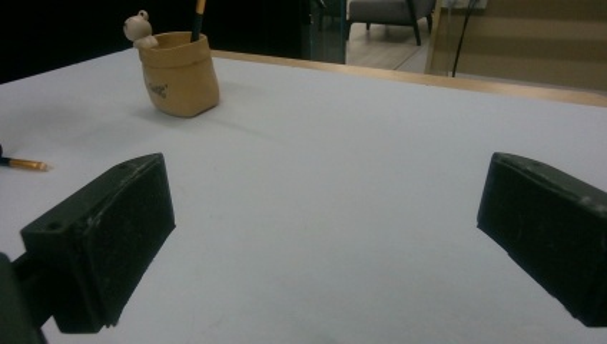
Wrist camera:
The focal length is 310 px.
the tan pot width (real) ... 8 cm
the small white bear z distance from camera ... 32 cm
